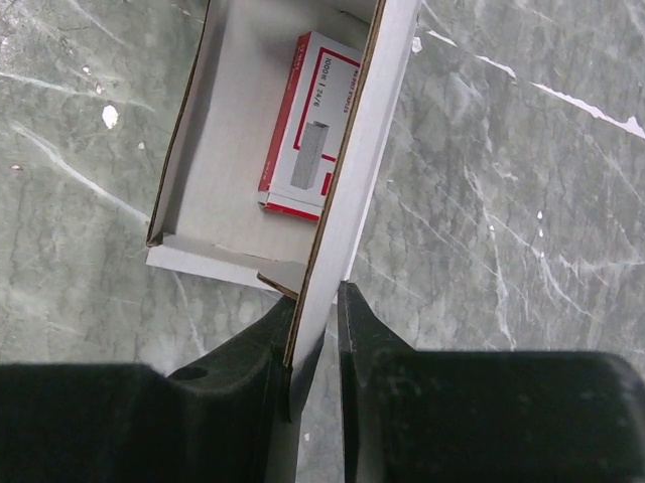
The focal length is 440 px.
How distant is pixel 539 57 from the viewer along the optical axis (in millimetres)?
236

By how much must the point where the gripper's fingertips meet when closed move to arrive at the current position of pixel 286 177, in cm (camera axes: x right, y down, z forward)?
(-1.6, -4.5, 3.9)

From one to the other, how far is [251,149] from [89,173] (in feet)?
0.211

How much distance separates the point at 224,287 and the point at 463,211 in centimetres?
13.0

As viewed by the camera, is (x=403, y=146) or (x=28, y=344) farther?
(x=403, y=146)

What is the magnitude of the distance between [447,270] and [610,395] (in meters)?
0.209

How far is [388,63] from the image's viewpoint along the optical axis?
9.3cm

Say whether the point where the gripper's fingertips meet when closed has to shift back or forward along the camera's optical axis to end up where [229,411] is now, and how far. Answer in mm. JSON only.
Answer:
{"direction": "back", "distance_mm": 102}

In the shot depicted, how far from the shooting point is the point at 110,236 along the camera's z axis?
0.179 metres

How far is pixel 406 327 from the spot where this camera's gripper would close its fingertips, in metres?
0.097

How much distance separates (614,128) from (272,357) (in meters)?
0.277

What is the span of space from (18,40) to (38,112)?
25mm

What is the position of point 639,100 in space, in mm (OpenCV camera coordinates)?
(201, -90, 266)

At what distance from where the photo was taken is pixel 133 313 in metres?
0.186

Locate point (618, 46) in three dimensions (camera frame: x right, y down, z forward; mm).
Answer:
(179, -118, 254)

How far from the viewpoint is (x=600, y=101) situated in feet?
0.836

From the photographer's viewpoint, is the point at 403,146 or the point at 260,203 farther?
the point at 403,146

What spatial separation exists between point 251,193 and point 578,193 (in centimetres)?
19.9

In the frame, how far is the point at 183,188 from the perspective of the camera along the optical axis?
7.24 inches

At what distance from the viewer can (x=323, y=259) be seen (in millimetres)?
91

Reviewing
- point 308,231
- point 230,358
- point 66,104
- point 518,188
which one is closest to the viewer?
point 230,358

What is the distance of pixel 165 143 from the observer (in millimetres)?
181

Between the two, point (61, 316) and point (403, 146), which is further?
point (403, 146)

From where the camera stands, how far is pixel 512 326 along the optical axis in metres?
0.255

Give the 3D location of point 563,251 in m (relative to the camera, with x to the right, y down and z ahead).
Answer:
(0.148, 0.006, 0.262)

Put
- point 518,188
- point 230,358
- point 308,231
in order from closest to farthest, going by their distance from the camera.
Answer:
1. point 230,358
2. point 308,231
3. point 518,188

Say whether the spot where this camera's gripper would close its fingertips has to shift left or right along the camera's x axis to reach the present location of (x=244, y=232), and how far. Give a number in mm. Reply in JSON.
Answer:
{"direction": "left", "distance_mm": 35}
